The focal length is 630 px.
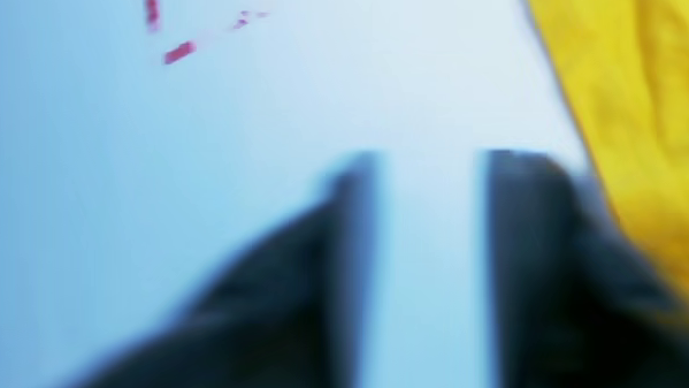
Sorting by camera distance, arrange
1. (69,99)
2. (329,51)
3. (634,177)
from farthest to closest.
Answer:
(69,99)
(329,51)
(634,177)

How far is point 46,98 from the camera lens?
0.418 meters

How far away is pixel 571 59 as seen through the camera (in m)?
0.213

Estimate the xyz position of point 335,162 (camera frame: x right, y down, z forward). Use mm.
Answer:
(-2, -13, 271)

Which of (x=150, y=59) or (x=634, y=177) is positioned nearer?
(x=634, y=177)

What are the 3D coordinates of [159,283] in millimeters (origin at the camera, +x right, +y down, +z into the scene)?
(-88, 45, 324)

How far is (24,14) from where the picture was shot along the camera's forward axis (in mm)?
457

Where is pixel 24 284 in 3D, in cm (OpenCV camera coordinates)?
(-18.2, 5.4, 39.6)

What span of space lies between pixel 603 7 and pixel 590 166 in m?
0.057

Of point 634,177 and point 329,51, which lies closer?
point 634,177

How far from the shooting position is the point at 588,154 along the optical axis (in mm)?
203

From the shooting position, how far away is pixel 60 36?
423 mm

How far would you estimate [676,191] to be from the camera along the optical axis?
0.180 meters

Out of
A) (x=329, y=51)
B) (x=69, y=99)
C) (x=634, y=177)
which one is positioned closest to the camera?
(x=634, y=177)

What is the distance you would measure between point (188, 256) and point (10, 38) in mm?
245

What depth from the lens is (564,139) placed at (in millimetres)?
210

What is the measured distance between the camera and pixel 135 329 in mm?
328

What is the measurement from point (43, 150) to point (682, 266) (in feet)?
1.204

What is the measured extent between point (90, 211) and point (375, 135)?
0.188 metres

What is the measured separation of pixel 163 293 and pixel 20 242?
0.137 metres

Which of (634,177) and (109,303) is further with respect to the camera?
(109,303)

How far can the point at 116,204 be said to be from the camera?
1.167ft

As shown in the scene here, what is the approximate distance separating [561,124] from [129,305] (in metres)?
0.235
